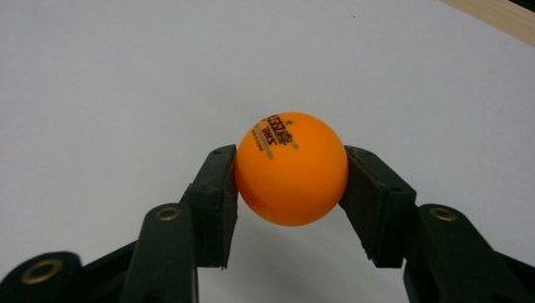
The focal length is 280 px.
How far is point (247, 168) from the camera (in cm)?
7.4
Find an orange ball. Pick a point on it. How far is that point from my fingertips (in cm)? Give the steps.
Where the fingertips would meet: at (288, 167), depth ≈ 11.2 cm
Orange ball: at (290, 168), depth ≈ 6.9 cm
Ahead = object depth - fingertip depth = 6.9 - 11.2 = -4.3 cm
Right of the fingertips ≈ -0.3 cm
Down from the fingertips ≈ -0.2 cm
Straight-line distance = sqrt(ahead^2 + right^2 + down^2) = sqrt((-4.3)^2 + (-0.3)^2 + (-0.2)^2) = 4.3 cm
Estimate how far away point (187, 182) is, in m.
0.165
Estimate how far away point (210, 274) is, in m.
0.147
